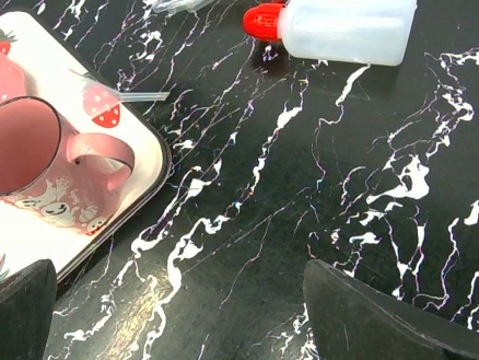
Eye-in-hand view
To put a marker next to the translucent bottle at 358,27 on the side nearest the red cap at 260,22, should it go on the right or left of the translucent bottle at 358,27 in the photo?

Left

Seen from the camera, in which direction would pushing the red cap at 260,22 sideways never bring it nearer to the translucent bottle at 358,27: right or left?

Left

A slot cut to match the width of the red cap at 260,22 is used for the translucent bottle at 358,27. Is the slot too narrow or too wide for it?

Too narrow

